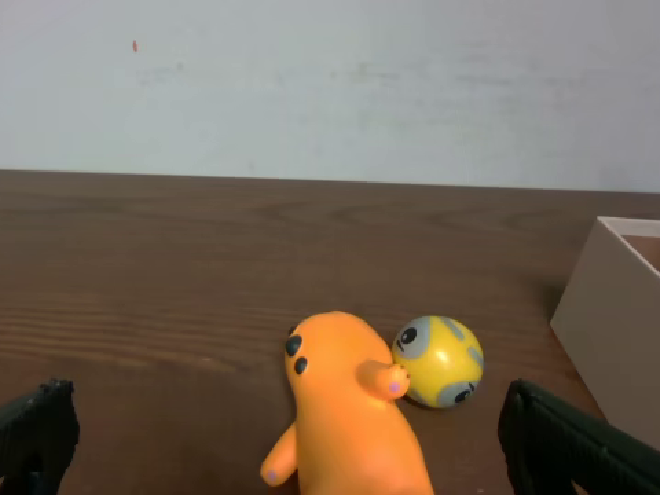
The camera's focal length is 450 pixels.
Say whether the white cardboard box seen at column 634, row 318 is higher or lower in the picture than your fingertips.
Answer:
higher
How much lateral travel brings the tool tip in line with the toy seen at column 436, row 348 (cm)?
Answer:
right: 9.8 cm
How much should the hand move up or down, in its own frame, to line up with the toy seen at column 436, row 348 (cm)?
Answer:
down: 10.8 cm
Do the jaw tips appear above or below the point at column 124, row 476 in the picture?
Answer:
above
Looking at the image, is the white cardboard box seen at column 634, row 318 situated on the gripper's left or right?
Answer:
right
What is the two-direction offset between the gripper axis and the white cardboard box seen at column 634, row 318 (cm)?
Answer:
right: 22.3 cm; down: 9.0 cm
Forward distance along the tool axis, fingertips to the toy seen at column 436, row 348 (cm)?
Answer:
15.4 cm
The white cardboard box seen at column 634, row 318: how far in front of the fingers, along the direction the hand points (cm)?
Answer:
16.0 cm
